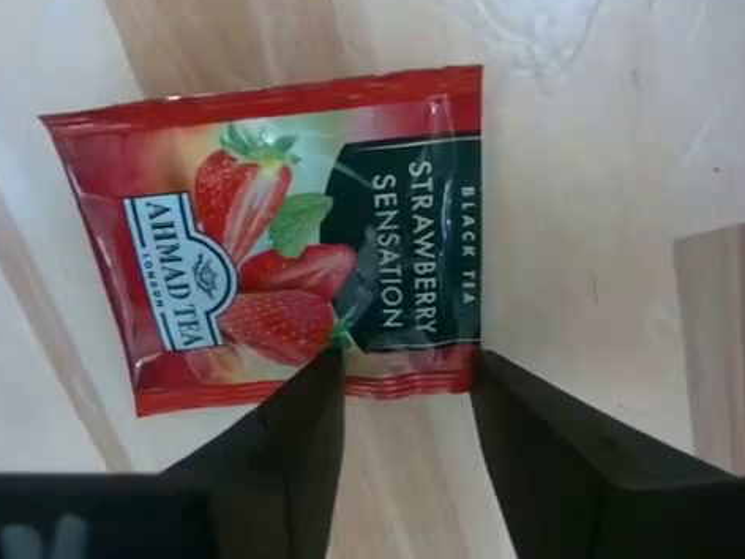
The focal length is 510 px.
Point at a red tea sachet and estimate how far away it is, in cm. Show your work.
Pixel: (280, 250)
Endpoints: (98, 265), (479, 226)
Size in the image = √((479 - 98)² + (265 - 226)²) = 383 px
True size ≈ 6.1 cm
Depth = focal length × true size / size in the image = 510 × 6.1 / 383 = 8.1 cm
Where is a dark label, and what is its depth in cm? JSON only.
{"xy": [398, 267], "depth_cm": 8.2}
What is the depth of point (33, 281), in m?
0.094
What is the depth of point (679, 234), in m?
0.086
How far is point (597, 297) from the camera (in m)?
0.090
